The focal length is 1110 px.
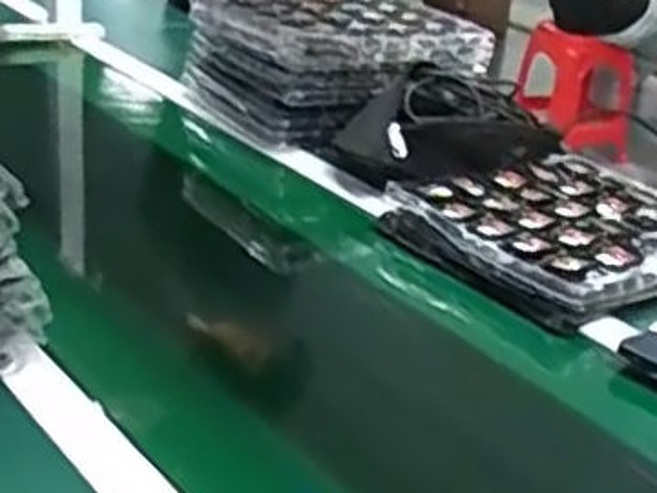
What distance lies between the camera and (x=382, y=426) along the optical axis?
2539 mm

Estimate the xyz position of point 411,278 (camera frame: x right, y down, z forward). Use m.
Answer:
(0.080, 0.031, 1.071)

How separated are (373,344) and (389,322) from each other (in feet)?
0.22

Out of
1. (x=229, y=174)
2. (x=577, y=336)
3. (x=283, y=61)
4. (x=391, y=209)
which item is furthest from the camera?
(x=229, y=174)

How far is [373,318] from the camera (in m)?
2.48

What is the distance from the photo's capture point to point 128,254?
6.878 feet

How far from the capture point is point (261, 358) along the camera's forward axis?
6.694 ft

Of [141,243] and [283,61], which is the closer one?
[283,61]

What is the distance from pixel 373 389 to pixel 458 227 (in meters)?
1.54

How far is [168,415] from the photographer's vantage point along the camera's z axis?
0.76 metres

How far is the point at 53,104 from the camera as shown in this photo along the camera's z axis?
1685 millimetres

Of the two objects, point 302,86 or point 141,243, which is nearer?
point 302,86

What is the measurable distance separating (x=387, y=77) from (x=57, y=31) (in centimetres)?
56.2

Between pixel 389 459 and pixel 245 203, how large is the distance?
4.270 ft

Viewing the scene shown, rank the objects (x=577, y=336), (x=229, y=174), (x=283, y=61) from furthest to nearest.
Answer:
(x=229, y=174), (x=283, y=61), (x=577, y=336)

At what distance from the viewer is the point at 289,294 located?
197.6 centimetres

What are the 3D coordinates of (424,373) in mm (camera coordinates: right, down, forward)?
(212, 281, 2453)

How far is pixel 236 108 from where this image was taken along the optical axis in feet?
4.38

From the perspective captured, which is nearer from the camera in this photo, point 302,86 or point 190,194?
point 302,86

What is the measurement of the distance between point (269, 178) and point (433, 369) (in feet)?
4.03

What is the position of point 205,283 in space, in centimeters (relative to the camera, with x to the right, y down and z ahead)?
(-22.6, 6.9, 204.9)

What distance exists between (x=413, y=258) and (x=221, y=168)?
1.343ft

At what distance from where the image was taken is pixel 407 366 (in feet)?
8.15
